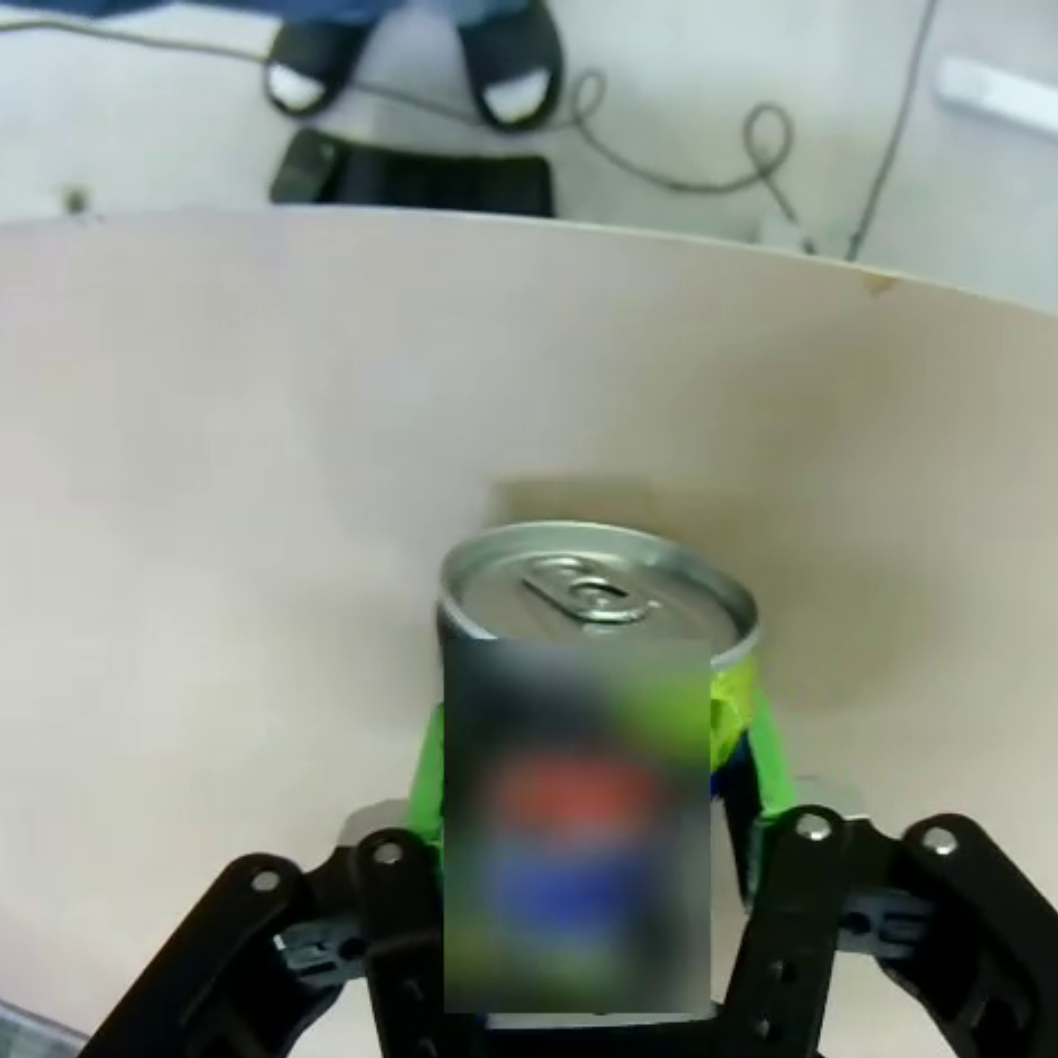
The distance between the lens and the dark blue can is 0.11 m.
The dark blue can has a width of 0.03 m.
